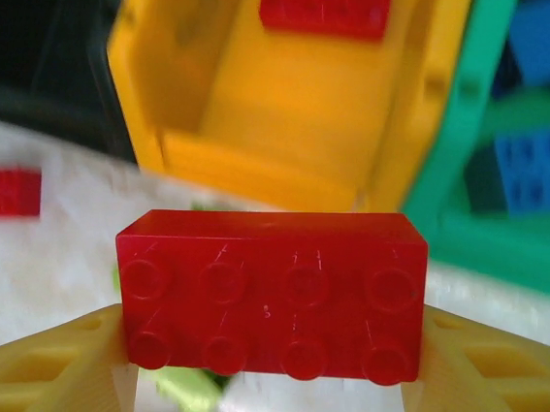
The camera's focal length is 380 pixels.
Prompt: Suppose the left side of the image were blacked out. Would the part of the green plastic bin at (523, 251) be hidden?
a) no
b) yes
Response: a

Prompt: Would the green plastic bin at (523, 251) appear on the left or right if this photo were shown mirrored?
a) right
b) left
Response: b

